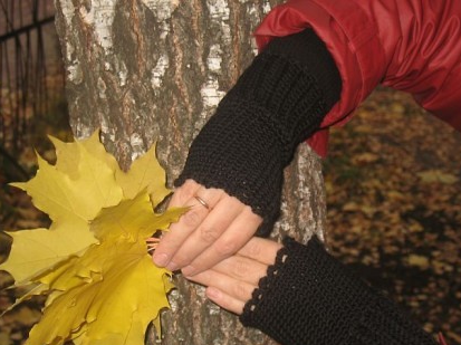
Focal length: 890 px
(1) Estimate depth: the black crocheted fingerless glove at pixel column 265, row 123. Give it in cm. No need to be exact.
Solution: 85 centimeters
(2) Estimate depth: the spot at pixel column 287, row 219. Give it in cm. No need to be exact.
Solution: 98 centimeters
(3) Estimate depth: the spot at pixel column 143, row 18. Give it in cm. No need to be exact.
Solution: 90 centimeters
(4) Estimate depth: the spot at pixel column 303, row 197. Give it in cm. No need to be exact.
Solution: 99 centimeters
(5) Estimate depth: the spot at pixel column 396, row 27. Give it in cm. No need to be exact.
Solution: 92 centimeters
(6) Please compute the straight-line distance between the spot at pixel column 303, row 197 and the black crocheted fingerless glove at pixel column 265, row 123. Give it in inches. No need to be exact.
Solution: 6 inches
